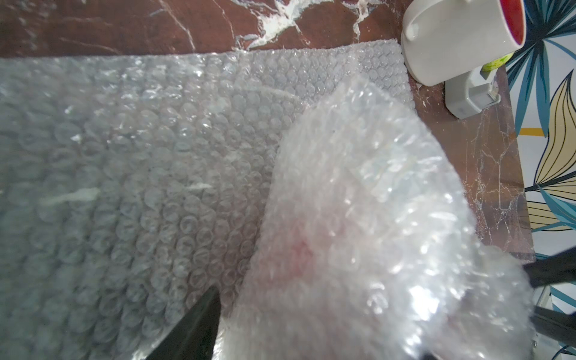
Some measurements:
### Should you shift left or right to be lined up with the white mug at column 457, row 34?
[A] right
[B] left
[A] right

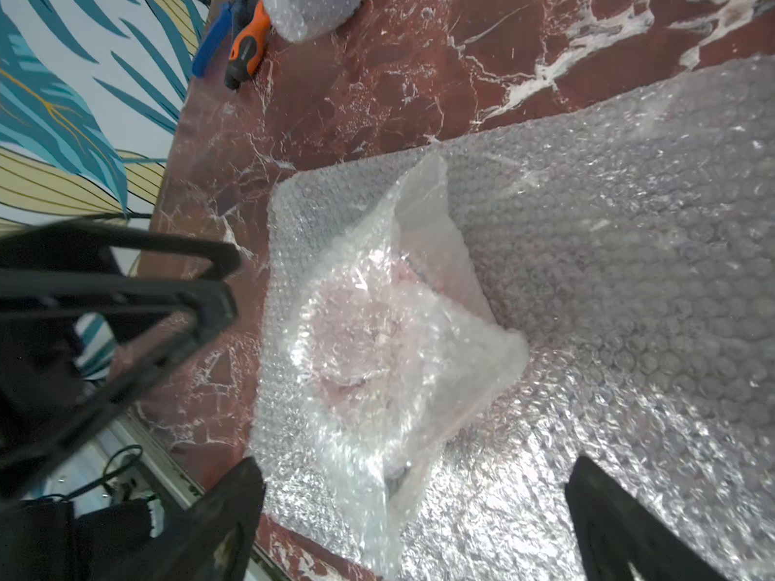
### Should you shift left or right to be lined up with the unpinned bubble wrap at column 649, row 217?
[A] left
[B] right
[B] right

